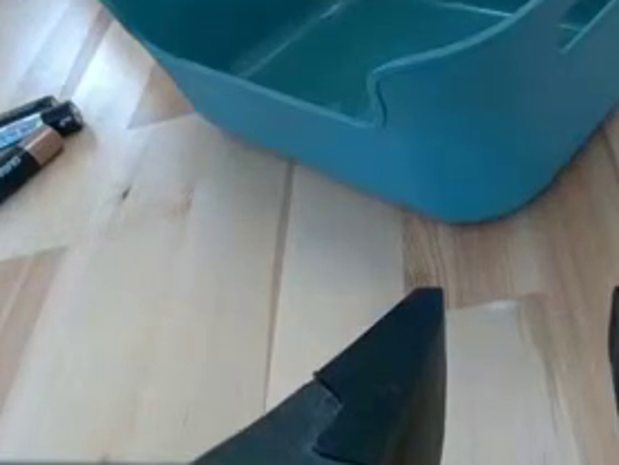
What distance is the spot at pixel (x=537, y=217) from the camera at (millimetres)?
About 236 mm
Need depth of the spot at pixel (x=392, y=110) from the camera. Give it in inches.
About 8 in
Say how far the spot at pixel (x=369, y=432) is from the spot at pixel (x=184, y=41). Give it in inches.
About 12 in
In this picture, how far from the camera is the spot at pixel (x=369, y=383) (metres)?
About 0.07 m
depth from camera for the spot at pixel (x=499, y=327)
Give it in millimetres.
About 213 mm
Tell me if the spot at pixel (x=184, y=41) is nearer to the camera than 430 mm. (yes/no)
Yes
